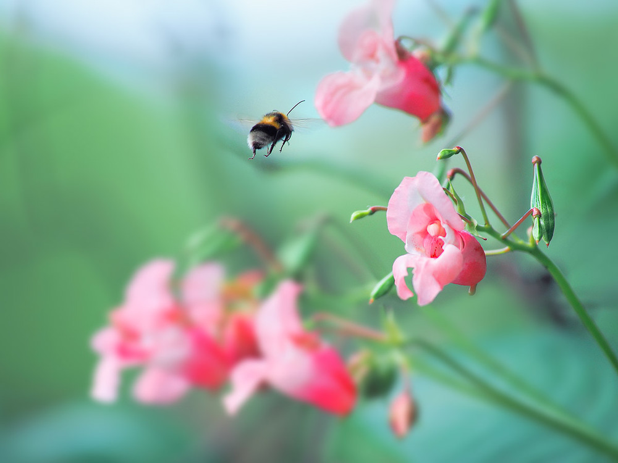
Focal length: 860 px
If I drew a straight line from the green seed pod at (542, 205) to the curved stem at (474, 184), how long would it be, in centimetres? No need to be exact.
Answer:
2
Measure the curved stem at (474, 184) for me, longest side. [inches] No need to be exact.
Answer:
1
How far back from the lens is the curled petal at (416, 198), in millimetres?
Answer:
229
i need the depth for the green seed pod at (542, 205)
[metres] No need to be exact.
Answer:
0.23
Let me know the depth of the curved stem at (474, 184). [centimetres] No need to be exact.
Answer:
23
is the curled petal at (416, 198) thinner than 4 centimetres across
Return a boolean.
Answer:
true
